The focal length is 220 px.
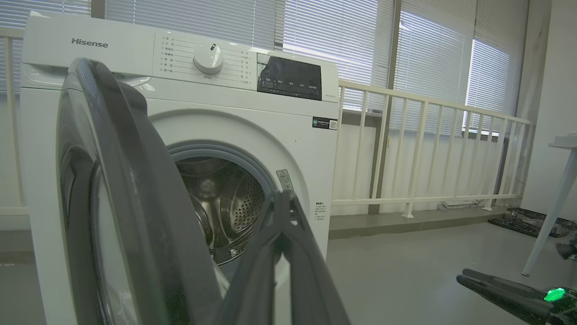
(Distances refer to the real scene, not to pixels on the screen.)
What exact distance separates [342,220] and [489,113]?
1.357 meters

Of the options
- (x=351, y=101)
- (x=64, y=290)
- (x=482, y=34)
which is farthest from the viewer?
(x=482, y=34)

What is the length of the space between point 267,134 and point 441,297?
0.990 meters

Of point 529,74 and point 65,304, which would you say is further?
point 529,74

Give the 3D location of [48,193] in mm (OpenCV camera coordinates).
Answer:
(-394, 62, 354)

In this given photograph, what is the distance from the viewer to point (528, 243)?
4.552 ft

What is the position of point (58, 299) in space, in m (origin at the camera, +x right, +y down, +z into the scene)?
(-0.410, 0.259, 0.377)

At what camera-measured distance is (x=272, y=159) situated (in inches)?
19.17

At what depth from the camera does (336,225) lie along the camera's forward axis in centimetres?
142.7

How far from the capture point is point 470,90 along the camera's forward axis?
167.0 cm

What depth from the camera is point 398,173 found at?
4.994 ft

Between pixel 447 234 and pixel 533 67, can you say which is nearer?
pixel 447 234

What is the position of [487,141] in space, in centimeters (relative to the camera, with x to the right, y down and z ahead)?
(153.9, -11.0, 167.5)

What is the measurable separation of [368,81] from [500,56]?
1.276 meters

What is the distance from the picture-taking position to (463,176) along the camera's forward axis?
5.541 feet

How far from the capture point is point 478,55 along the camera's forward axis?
1650 mm

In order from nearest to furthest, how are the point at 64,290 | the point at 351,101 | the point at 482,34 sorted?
1. the point at 64,290
2. the point at 351,101
3. the point at 482,34

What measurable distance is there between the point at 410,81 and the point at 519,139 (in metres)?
1.239

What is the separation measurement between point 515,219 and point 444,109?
1119 mm

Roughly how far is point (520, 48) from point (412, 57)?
47.19 inches

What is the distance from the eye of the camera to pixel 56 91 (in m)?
0.342

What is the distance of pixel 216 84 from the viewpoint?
0.432 m

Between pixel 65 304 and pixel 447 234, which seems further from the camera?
pixel 447 234
